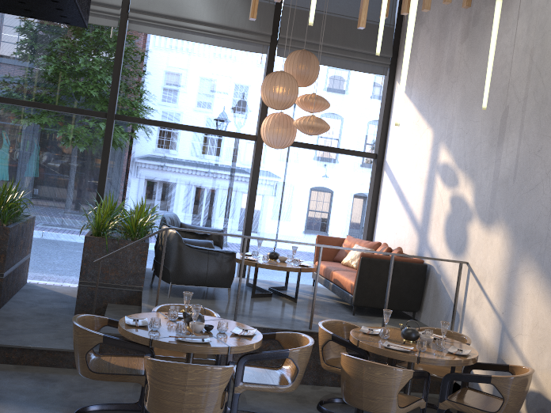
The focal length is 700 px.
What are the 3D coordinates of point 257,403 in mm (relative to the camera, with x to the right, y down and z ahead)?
(-154, 1733, 6235)

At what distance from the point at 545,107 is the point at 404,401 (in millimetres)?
2899

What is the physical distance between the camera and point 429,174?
8.58m

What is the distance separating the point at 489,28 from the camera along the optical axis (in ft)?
24.4

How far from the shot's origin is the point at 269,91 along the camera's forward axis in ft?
27.7

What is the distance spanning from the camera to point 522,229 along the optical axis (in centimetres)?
632

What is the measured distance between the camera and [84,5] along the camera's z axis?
1.82 m

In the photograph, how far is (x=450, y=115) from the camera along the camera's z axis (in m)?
8.19

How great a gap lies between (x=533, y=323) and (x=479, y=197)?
5.50 feet

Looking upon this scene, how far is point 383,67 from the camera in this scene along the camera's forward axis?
10.3m

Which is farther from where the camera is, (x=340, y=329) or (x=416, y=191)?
(x=416, y=191)

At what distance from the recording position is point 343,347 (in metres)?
6.55

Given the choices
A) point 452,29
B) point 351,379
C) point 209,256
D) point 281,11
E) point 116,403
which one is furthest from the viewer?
point 281,11

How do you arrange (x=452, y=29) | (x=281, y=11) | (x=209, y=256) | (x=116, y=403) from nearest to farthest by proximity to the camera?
(x=116, y=403) → (x=209, y=256) → (x=452, y=29) → (x=281, y=11)

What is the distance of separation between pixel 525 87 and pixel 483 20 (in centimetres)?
141

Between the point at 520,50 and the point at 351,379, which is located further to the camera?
the point at 520,50

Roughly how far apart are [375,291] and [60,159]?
4678 millimetres

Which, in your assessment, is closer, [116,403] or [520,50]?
[116,403]

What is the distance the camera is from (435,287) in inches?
315

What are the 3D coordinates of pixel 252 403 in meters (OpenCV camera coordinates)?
(-0.19, 1.73, 6.19)

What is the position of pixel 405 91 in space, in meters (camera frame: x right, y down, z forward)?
(1.83, -1.62, 9.77)

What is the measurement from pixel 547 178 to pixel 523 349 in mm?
1508

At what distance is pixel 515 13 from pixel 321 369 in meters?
4.06
